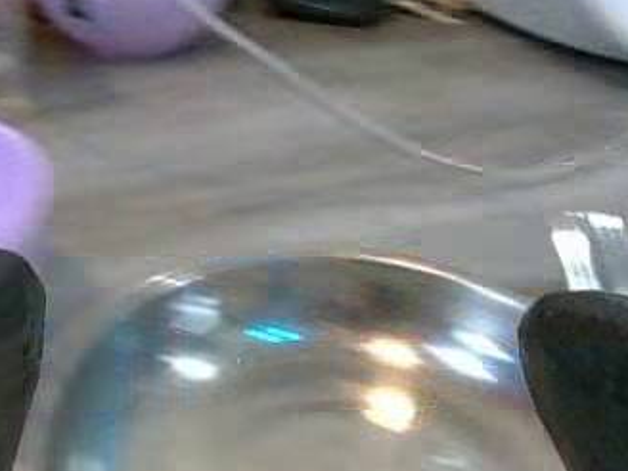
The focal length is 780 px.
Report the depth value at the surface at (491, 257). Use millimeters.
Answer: 329mm.
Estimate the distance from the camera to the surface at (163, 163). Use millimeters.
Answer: 390mm.
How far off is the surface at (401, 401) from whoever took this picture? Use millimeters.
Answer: 235mm.
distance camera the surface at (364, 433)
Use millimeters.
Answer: 225mm.
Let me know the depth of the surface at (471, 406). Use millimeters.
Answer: 232mm.
